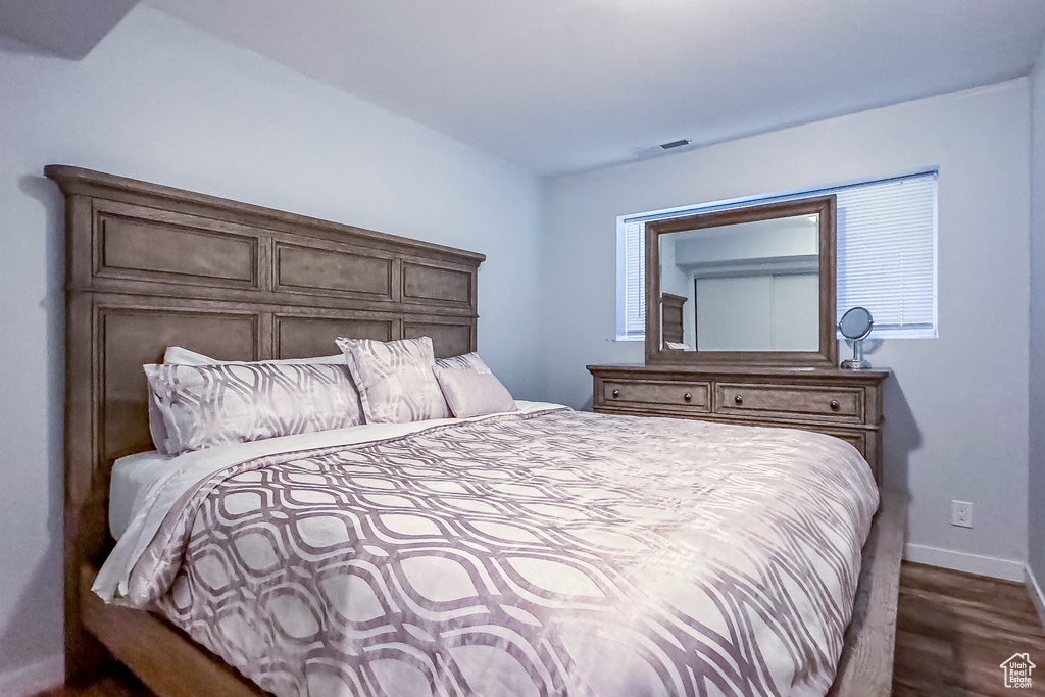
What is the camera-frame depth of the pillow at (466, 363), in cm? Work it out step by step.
Edge pixels: (434, 363), (490, 369)
Actual size across the line of sight ≈ 28.4 cm
Apparent size = √((490 − 434)² + (369 − 363)²) = 56 px
Focal length ≈ 550 px
Distance from the camera = focal length × actual size / apparent size = 550 × 28.4 / 56 = 278.9 cm
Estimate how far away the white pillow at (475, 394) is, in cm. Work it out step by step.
Edge pixels: (435, 365), (516, 411)
Actual size across the line of sight ≈ 42.9 cm
Apparent size = √((516 − 435)² + (411 − 365)²) = 93 px
Distance from the camera = focal length × actual size / apparent size = 550 × 42.9 / 93 = 253.7 cm
